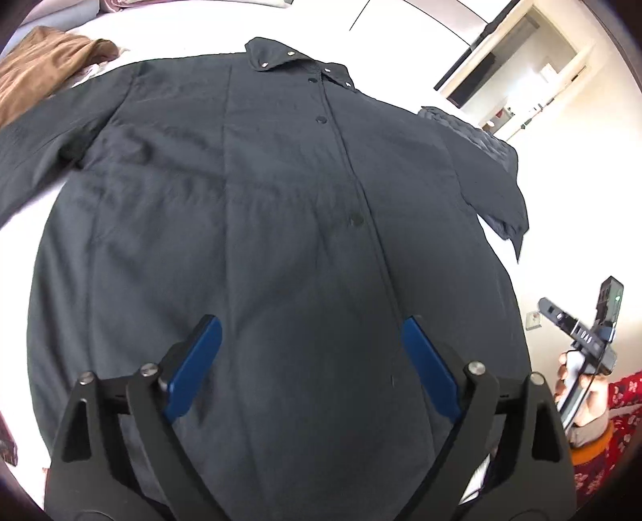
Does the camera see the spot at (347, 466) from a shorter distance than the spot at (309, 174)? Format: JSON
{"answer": true}
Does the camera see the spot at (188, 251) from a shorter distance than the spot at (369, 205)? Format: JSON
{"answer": true}
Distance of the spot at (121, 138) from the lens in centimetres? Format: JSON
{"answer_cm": 16.0}
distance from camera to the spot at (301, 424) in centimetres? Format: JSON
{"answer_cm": 14.7}
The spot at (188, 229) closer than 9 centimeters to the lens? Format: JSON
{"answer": false}
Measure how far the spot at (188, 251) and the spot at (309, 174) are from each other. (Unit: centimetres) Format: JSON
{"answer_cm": 13.9}
